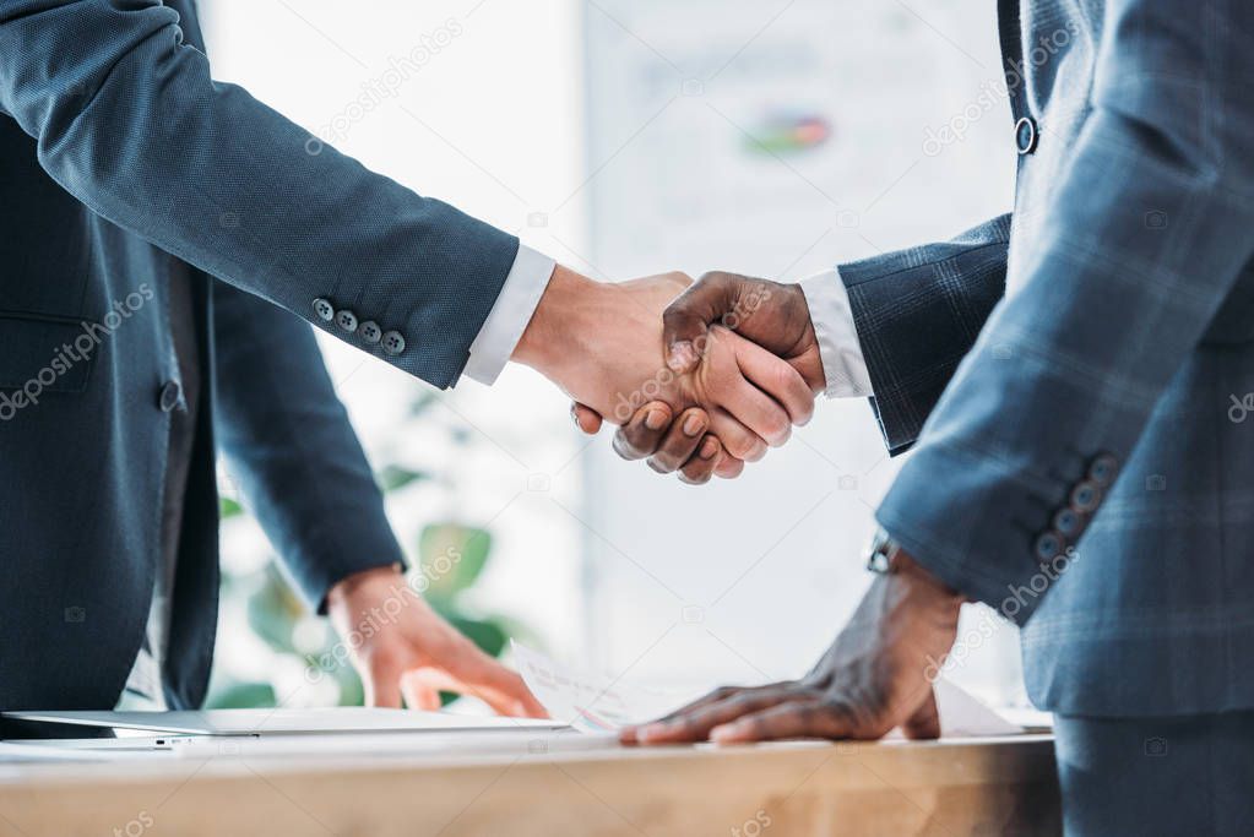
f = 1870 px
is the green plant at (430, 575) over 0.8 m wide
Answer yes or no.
No
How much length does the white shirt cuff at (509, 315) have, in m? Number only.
0.08
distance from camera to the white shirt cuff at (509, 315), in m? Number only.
1.07
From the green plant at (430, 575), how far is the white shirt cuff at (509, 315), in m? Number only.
1.21
